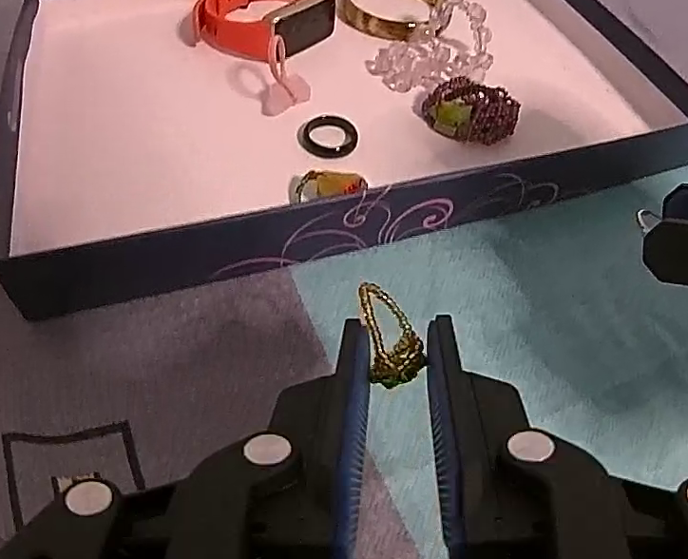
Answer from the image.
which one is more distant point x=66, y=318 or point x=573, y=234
point x=573, y=234
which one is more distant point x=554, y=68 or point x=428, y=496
point x=554, y=68
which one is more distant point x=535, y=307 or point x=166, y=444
point x=535, y=307
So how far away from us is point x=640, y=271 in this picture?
207 mm
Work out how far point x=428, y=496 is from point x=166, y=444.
73 mm
